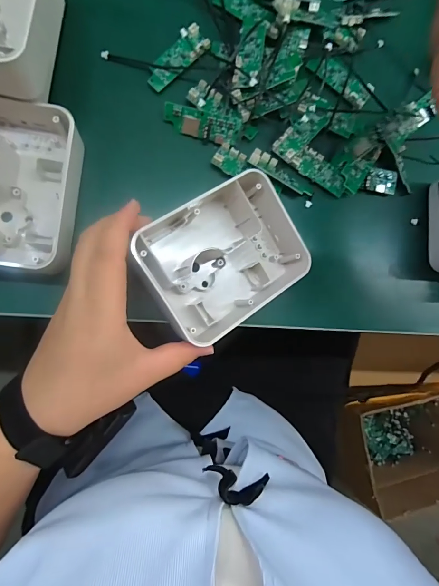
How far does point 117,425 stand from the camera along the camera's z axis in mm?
272

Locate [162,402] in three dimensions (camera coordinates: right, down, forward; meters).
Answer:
(-0.067, 0.128, 0.381)

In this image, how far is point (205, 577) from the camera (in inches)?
7.19

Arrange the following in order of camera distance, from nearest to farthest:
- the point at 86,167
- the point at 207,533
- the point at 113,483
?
the point at 207,533
the point at 113,483
the point at 86,167

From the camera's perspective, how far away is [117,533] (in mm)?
195

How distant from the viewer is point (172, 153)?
309 mm

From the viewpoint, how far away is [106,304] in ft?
0.688

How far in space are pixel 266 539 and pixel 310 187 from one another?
29.0 centimetres

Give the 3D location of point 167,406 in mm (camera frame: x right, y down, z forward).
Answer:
(-59, 131, 376)

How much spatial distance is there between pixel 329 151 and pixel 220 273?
169mm

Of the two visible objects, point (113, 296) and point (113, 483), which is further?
point (113, 483)

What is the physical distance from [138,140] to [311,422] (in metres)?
0.462

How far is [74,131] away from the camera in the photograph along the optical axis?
0.255 m

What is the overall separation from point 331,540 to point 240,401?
0.189 metres

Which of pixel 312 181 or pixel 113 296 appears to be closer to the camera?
pixel 113 296

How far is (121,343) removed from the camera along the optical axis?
0.220 m

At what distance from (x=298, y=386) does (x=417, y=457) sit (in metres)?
0.677

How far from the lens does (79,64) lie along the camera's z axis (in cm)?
29.2

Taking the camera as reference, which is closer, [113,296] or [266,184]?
[113,296]

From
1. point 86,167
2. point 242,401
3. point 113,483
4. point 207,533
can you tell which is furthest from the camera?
point 242,401

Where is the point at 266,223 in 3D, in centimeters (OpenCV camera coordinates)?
(4.4, -6.4, 30.3)

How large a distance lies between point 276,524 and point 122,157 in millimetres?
321

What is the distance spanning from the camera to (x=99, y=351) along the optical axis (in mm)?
209
